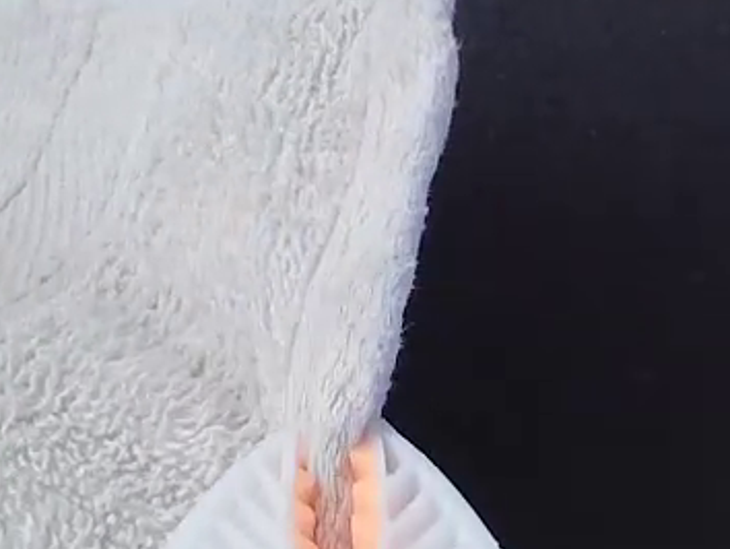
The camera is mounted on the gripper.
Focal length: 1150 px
### How far are the surface at (652, 120) and the surface at (508, 254) from each other?
The straight-line distance between the surface at (652, 120) and the surface at (508, 254) is 3.1 centimeters.

### How long would a straight line from the surface at (654, 81) to the surface at (619, 376) be?
The vector from the surface at (654, 81) to the surface at (619, 376) has a length of 4.7 centimeters.

### What depth would a depth sensor at the camera report for the surface at (654, 81)?
The surface at (654, 81) lies at roughly 17.3 centimeters from the camera.

### Tell me how far into the scene the surface at (677, 314) sits, measured from the camera.
The surface at (677, 314) lies at roughly 16.6 centimeters from the camera.

### Quick one: depth of the surface at (456, 356)?
The depth of the surface at (456, 356) is 17.3 centimeters.

